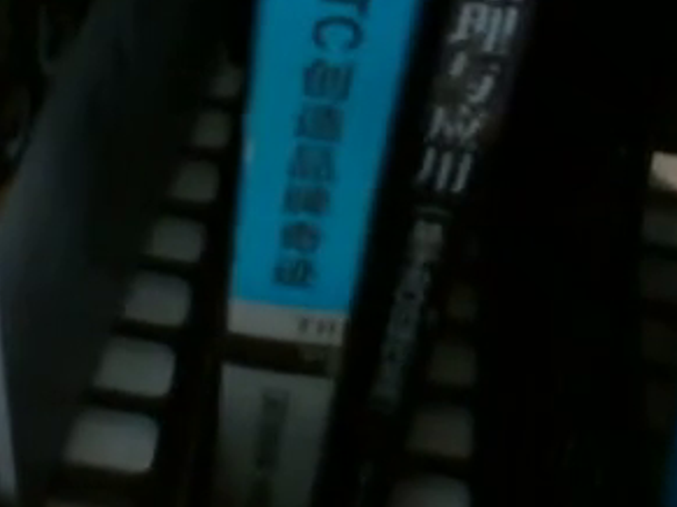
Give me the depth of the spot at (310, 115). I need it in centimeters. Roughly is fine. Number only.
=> 19
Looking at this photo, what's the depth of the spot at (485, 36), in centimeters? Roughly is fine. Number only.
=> 21
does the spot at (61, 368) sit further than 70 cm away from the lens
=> No
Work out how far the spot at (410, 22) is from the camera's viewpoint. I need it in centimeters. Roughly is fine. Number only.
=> 18
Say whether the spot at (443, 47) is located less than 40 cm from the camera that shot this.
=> Yes
